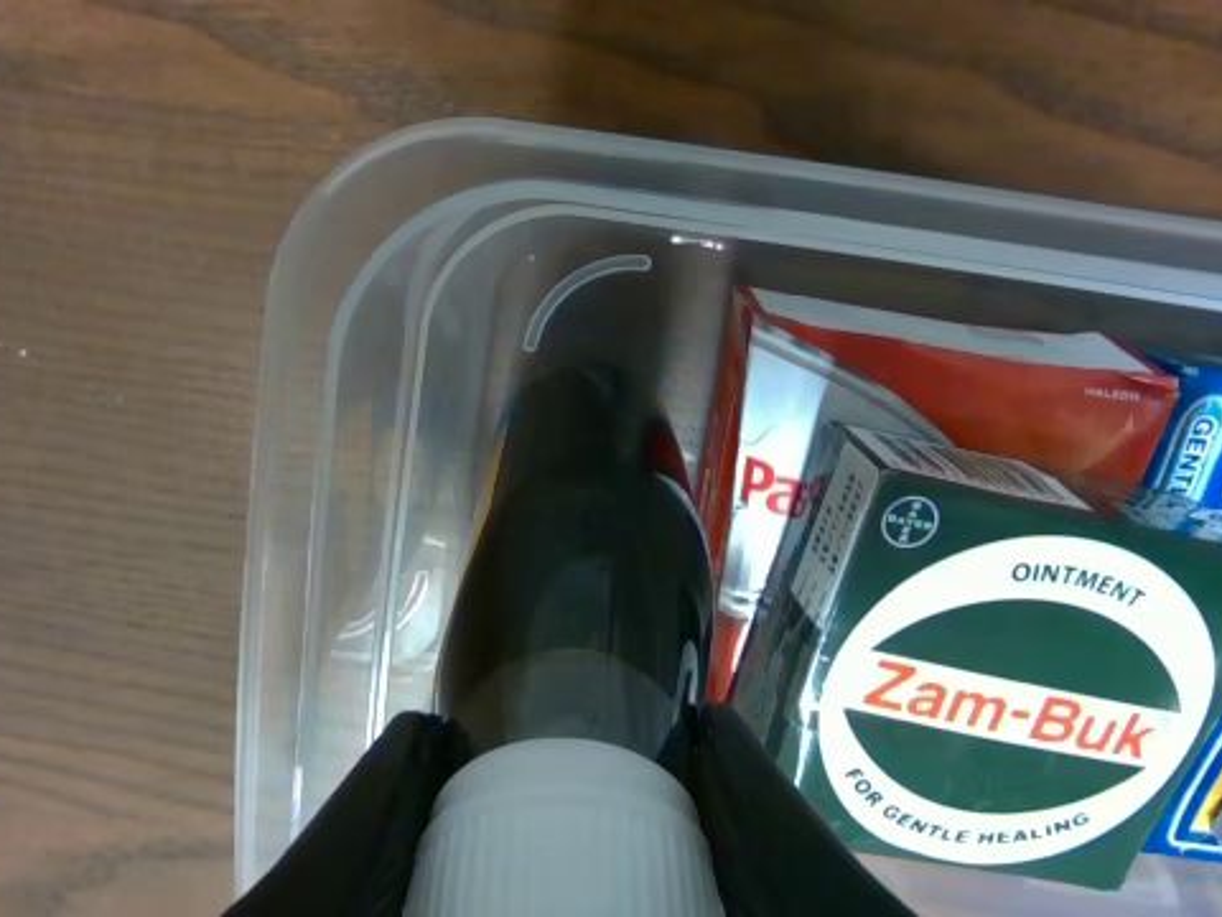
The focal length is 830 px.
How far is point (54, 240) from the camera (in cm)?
17.4
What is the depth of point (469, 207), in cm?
16.5
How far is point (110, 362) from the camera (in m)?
0.181
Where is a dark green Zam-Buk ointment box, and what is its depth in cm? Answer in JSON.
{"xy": [1011, 622], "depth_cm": 11.3}
